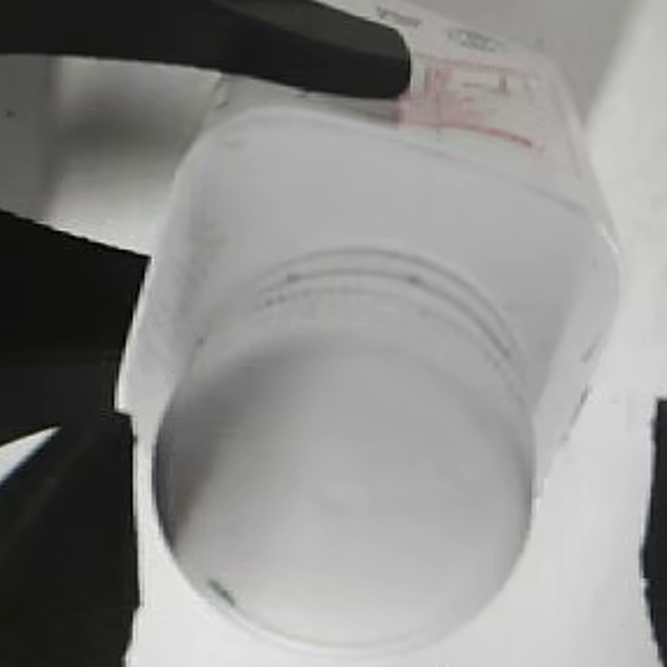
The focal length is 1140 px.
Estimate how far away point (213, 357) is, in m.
0.12
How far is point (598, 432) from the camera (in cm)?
25.0
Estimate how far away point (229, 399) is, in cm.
11.5
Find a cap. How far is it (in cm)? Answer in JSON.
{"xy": [346, 504], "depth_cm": 11.7}
